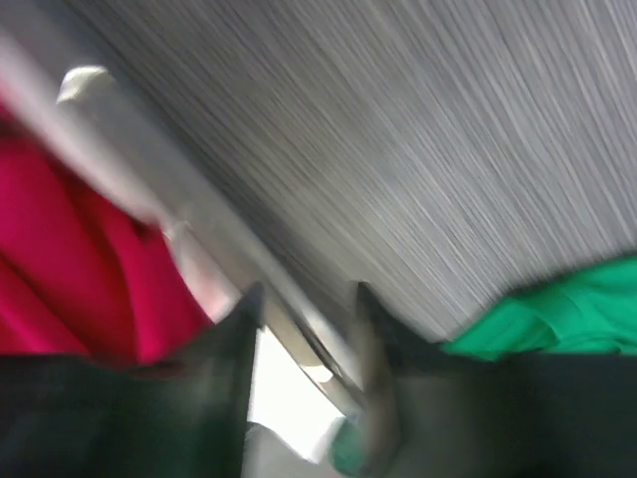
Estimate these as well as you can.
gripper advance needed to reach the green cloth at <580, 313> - 0.03 meters
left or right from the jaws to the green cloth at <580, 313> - Right
